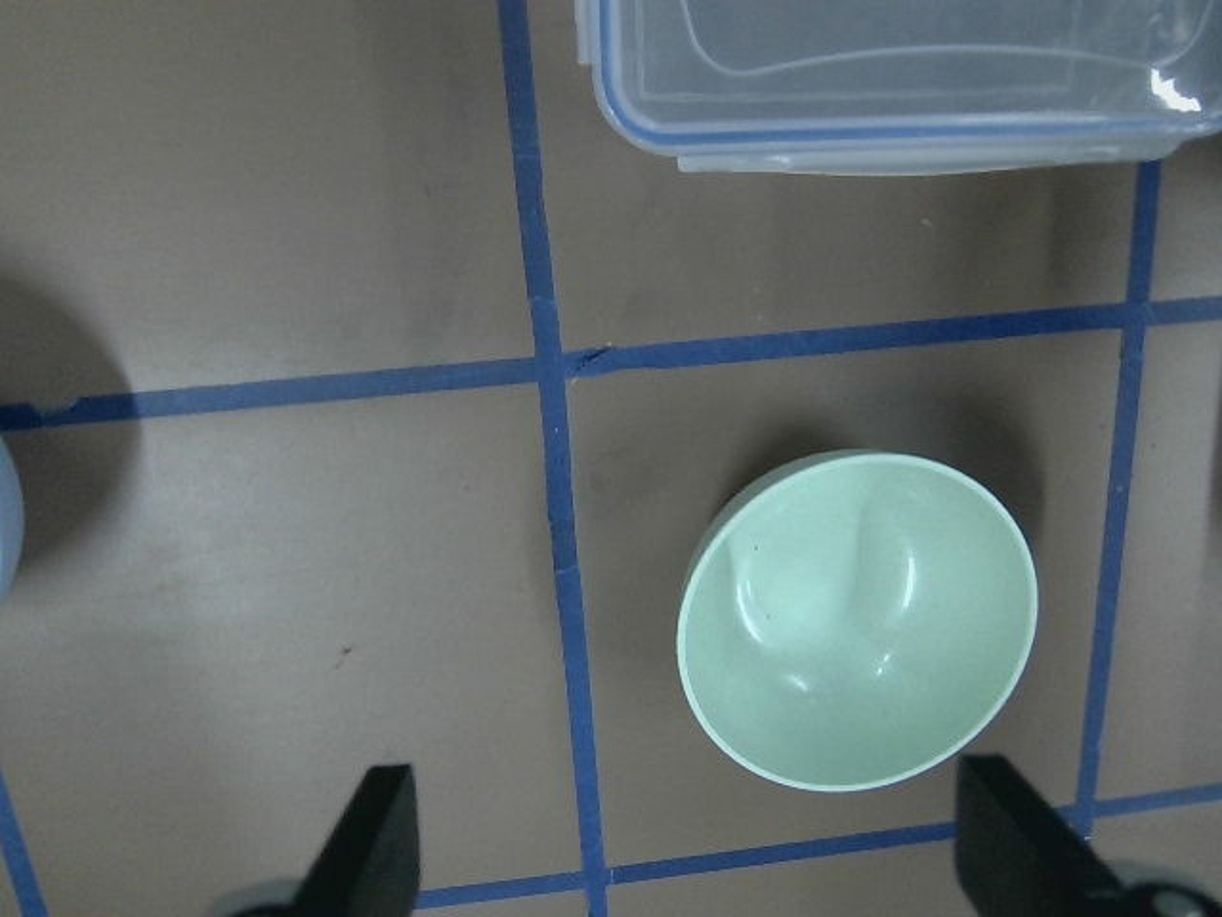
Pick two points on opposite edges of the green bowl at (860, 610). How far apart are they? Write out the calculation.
Physical span ≈ 13.1 cm
Edges: (680, 621), (1035, 621)
Apparent span = 1035 − 680 = 355 px
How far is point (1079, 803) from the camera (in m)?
0.426
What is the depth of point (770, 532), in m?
0.360
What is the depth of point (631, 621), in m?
0.374
